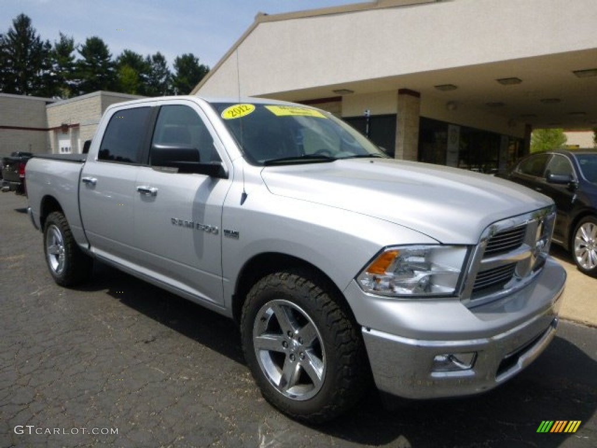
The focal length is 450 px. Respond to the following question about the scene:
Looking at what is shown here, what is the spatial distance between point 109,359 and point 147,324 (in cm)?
67

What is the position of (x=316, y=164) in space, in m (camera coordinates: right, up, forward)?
(0.12, 0.42, 3.13)

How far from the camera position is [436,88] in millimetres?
13102

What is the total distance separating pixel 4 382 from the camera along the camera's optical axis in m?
3.02

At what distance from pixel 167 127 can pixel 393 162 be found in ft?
6.02

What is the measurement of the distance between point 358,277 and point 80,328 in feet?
9.43

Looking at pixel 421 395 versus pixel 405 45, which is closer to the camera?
pixel 421 395

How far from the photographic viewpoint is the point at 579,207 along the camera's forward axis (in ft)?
20.1

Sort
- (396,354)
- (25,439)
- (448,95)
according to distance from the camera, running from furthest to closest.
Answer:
1. (448,95)
2. (25,439)
3. (396,354)

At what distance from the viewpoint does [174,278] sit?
3381 millimetres

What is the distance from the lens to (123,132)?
416cm

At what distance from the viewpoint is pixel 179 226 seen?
318 cm

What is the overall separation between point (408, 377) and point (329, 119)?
2526 millimetres

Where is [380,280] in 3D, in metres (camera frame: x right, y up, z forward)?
(0.38, -0.26, 2.09)

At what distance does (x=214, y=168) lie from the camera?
291 cm

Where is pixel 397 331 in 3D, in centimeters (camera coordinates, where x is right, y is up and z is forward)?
(45, -48, 202)

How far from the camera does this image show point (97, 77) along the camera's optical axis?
68.1m

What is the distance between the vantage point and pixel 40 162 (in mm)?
5266

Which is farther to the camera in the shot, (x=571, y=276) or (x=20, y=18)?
(x=20, y=18)

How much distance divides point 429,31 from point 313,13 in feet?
12.9

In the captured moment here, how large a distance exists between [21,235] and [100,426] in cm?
697

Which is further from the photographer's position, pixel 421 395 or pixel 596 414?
pixel 596 414

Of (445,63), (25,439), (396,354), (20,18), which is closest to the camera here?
(396,354)
